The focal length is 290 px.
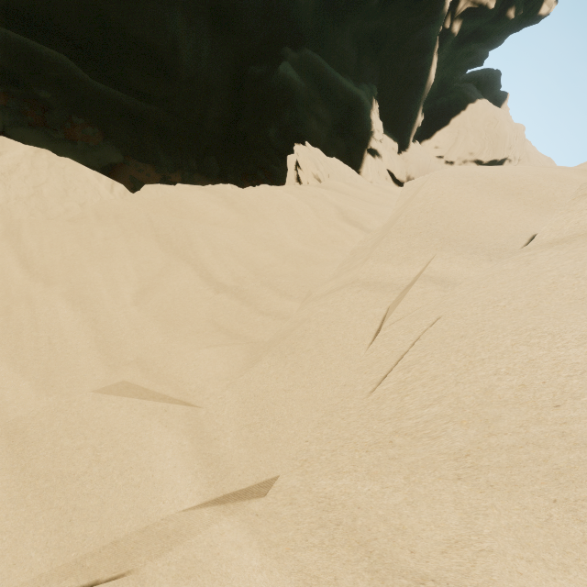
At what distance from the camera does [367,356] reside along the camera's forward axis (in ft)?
6.77

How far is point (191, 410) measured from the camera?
254cm

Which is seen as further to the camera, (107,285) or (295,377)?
(107,285)

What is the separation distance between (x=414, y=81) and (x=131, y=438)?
1906 inches

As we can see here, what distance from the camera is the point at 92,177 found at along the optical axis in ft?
34.5

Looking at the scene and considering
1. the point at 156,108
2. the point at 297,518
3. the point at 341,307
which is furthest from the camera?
the point at 156,108

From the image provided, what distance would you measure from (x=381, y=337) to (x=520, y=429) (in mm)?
954

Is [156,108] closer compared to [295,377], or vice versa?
[295,377]

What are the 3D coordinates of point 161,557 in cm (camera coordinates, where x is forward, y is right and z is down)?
(155, -70, 140)

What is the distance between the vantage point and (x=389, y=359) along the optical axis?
1916mm

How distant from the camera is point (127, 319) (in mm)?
4449

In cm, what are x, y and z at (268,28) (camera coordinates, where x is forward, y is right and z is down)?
(2317, -199, -2089)

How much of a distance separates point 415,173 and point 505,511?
43.5 m

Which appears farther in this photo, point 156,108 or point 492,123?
point 492,123

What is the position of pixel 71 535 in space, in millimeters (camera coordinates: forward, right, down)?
(1804, -1361, 1485)

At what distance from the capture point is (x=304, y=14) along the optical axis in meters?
23.9

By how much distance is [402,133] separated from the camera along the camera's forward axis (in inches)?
1663

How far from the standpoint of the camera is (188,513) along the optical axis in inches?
74.3

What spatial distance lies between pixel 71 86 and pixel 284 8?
656 inches

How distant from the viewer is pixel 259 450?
225 cm

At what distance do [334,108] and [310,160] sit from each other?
1560cm

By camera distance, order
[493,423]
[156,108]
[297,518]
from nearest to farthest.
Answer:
[493,423] < [297,518] < [156,108]

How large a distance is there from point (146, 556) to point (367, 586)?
1209 mm
